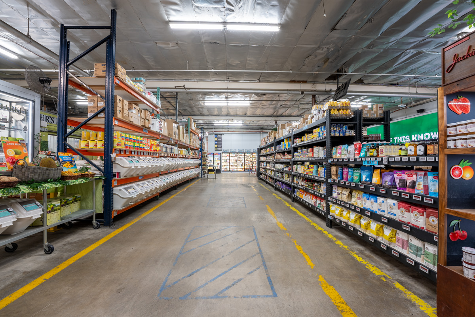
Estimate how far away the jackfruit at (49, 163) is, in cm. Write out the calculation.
Endpoints: (39, 165), (57, 166)
True size ≈ 26.1 cm
Size in the image = sqrt((57 - 39)^2 + (166 - 165)^2) = 18 px
Focal length ≈ 190 px
Depth = focal length * true size / size in the image = 190 * 26.1 / 18 = 275.5 cm
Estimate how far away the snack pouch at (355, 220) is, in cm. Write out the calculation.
Endpoints: (356, 212), (354, 226)
True size ≈ 23.8 cm
Size in the image = sqrt((356 - 354)^2 + (226 - 212)^2) = 14 px
Depth = focal length * true size / size in the image = 190 * 23.8 / 14 = 323.0 cm
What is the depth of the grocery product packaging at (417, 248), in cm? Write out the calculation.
Endpoints: (409, 235), (422, 262)
True size ≈ 33.2 cm
Size in the image = sqrt((422 - 409)^2 + (262 - 235)^2) = 30 px
Depth = focal length * true size / size in the image = 190 * 33.2 / 30 = 210.3 cm
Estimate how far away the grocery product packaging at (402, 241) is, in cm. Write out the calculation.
Endpoints: (402, 231), (401, 251)
True size ≈ 24.2 cm
Size in the image = sqrt((402 - 401)^2 + (251 - 231)^2) = 20 px
Depth = focal length * true size / size in the image = 190 * 24.2 / 20 = 229.9 cm
